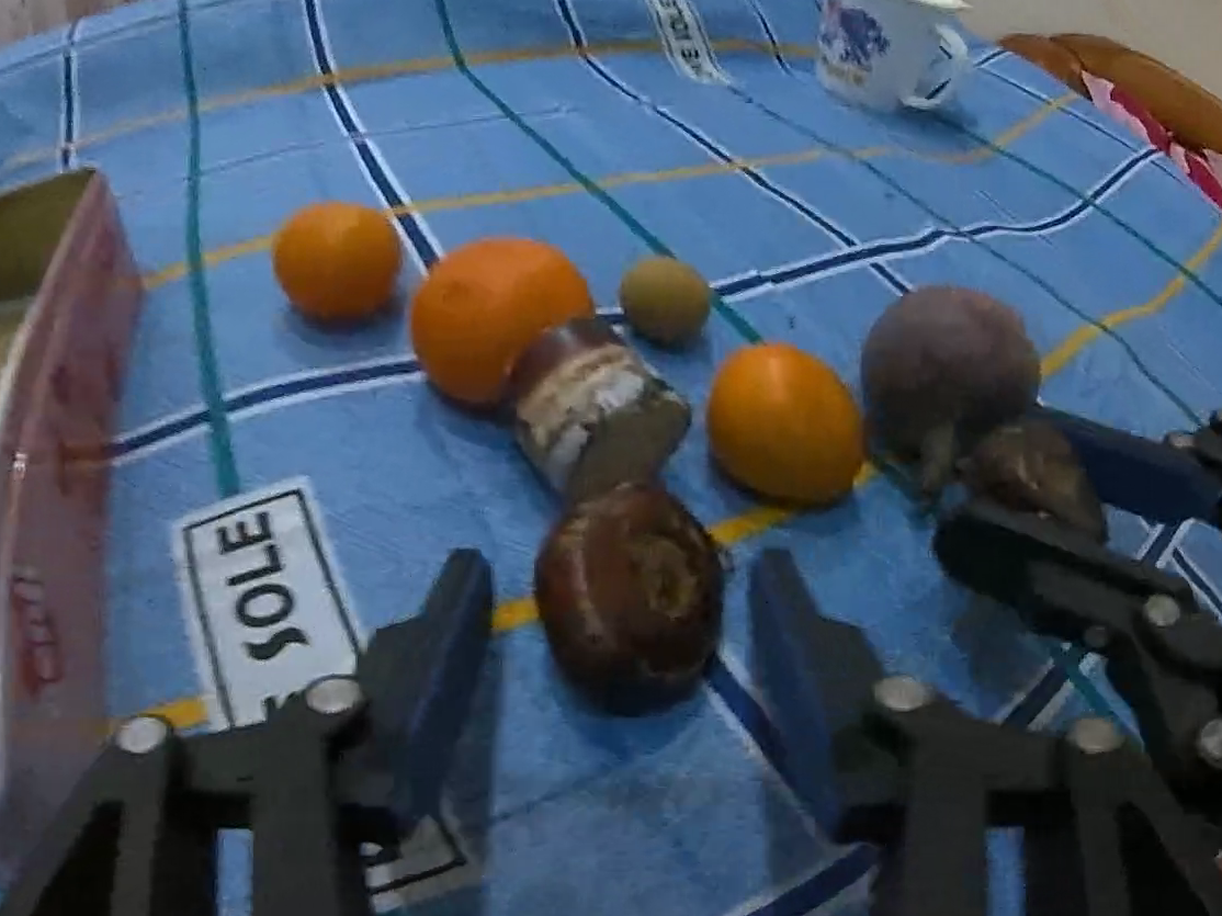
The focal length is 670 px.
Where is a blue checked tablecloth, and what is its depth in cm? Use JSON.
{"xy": [749, 174], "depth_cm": 28.6}
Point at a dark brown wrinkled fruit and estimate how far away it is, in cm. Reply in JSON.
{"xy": [630, 595], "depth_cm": 11.0}
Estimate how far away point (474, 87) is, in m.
0.328
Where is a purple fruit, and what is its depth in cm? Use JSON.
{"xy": [949, 359], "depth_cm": 14.5}
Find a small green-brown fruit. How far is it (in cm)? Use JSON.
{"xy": [663, 300], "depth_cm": 18.9}
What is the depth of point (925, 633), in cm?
13.5
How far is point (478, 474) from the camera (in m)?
0.154
